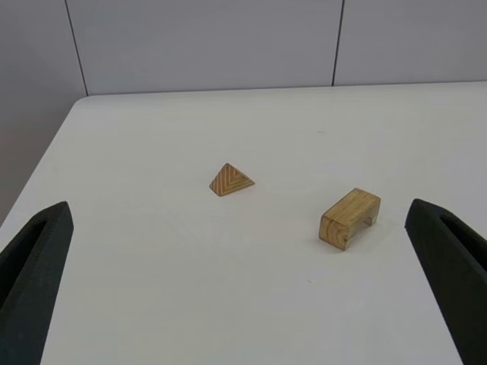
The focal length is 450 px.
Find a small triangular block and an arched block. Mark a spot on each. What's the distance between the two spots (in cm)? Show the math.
Small triangular block: at (231, 181), depth: about 50.4 cm
Arched block: at (348, 218), depth: about 40.8 cm
Offset across the image: about 11.3 cm
Depth offset = 50.4 - 40.8 = 9.6 cm
Distance = sqrt(offset across the image^2 + depth offset^2) = sqrt(11.3^2 + 9.6^2) = 14.8 cm
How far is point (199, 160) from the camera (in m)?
0.56
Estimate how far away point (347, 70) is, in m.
0.69
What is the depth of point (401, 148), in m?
0.56
